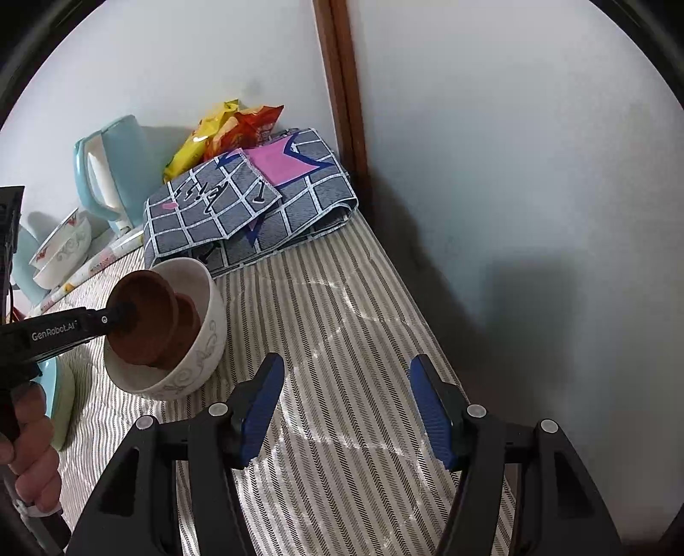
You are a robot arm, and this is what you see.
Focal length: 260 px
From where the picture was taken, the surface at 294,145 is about 0.292 m away.
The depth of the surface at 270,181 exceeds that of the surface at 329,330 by 0.075 m.
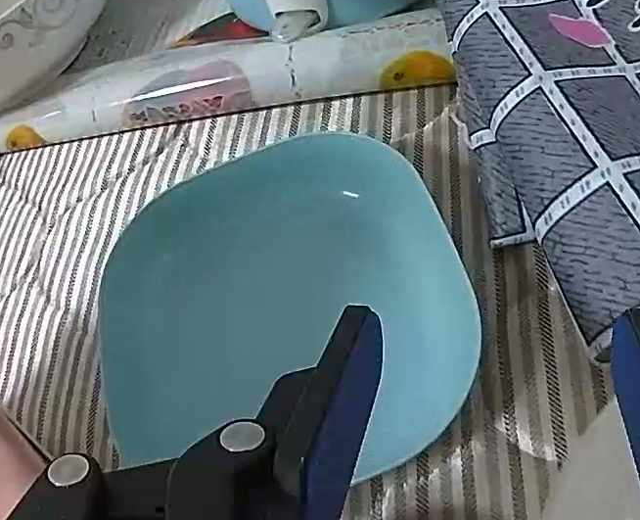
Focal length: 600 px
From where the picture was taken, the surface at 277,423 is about 0.089 m away.
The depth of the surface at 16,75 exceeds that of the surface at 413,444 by 0.153 m.
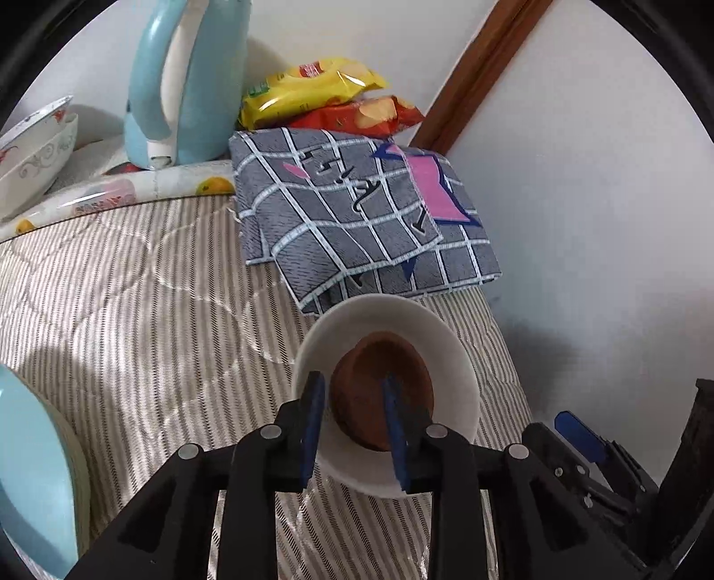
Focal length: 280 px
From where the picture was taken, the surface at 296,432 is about 0.079 m away.
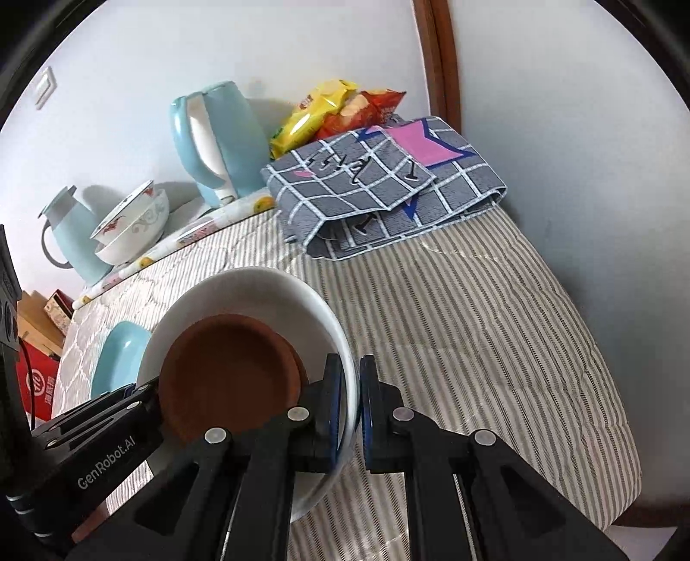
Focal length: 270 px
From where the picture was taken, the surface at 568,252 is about 0.303 m away.
